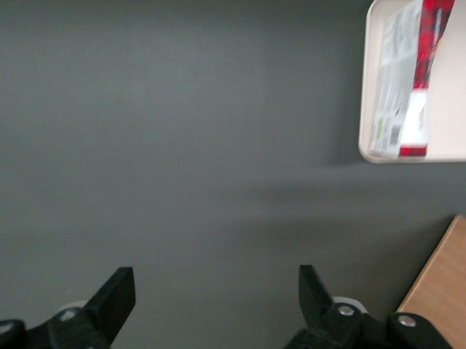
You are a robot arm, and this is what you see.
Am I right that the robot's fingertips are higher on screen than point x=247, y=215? No.
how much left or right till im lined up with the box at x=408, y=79 Right: 26.2 cm.
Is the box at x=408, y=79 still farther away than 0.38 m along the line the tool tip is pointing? No.
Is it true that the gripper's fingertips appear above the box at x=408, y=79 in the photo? No.
